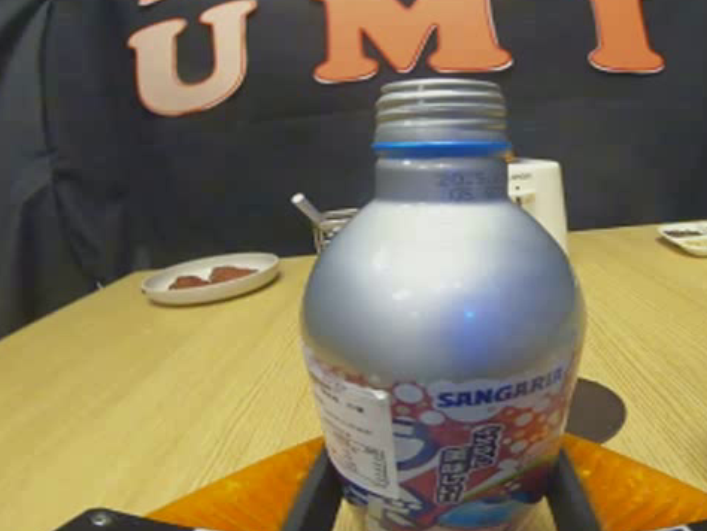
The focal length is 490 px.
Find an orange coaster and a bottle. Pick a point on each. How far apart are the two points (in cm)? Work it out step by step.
Orange coaster: pixel (655, 491), depth: about 9.5 cm
Bottle: pixel (442, 342), depth: about 8.6 cm
Offset in the image plane: about 6.9 cm
Depth offset = 9.5 - 8.6 = 0.9 cm
Straight-line distance = sqrt(offset in the image plane^2 + depth offset^2) = sqrt(6.9^2 + 0.9^2) = 7.0 cm
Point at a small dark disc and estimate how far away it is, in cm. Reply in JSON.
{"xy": [598, 410], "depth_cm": 23.7}
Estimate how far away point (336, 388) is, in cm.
9.8
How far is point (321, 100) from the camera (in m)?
0.71
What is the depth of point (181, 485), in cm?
20.1
